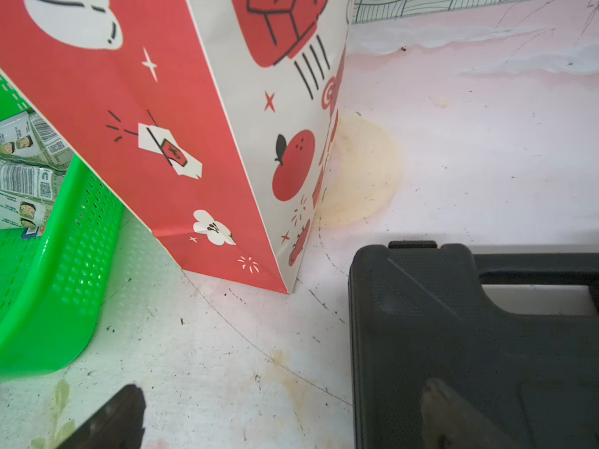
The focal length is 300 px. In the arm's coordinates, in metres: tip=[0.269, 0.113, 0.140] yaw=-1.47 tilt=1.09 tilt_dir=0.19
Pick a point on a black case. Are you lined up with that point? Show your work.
Black case: at (588, 386)
Where the gripper would land, going straight down: (311, 427)
Error right in the picture ≈ 0.130 m
Error up in the picture ≈ 0.010 m
Picture right, in the arm's axes = (cos(yaw), sin(yaw)) = (cos(-1.47), sin(-1.47)) = (0.101, -0.995)
Picture up, in the arm's axes = (-sin(yaw), cos(yaw)) = (0.995, 0.101)
Move = error right * picture right + error up * picture up = 0.130 * (0.101, -0.995) + 0.010 * (0.995, 0.101) = (0.023, -0.128) m
Goal = tip + move = (0.269, 0.113) + (0.023, -0.128) = (0.292, -0.015) m
Distance to move = sqrt(0.023^2 + (-0.128)^2) = 0.130 m
Lined up (within 0.02 m)? 0.130 >= 0.02, so no
